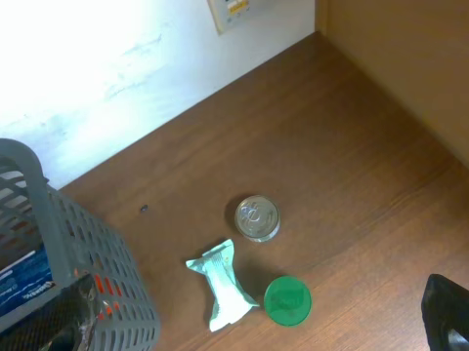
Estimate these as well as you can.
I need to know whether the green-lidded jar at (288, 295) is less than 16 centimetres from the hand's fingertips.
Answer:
No
